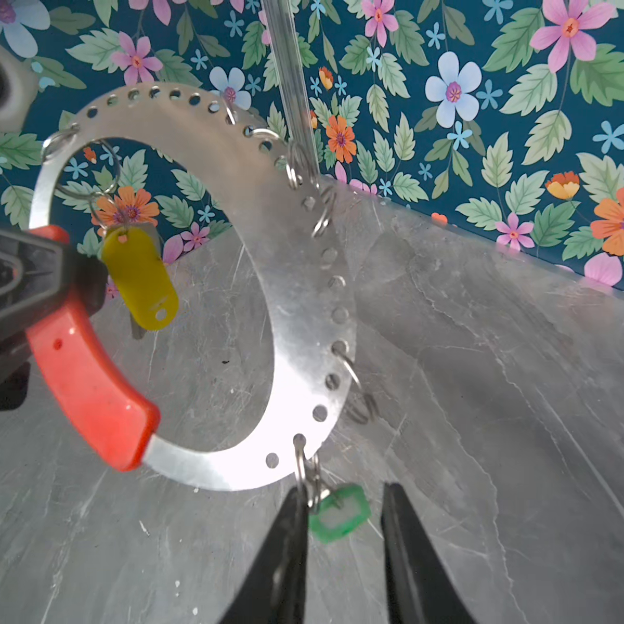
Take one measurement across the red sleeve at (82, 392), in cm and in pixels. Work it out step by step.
Real size ≈ 1.8 cm
Edges: (61, 407), (117, 368)
Size in the image = √((117 - 61)² + (407 - 368)²) = 68 px
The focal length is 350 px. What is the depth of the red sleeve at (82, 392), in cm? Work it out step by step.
Depth = focal length × real size / size in the image = 350 × 1.8 / 68 = 9.3 cm
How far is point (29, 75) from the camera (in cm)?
14.9
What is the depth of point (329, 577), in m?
0.283
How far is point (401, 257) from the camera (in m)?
0.542
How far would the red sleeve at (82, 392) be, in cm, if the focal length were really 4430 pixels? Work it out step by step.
Depth = focal length × real size / size in the image = 4430 × 1.8 / 68 = 117.3 cm
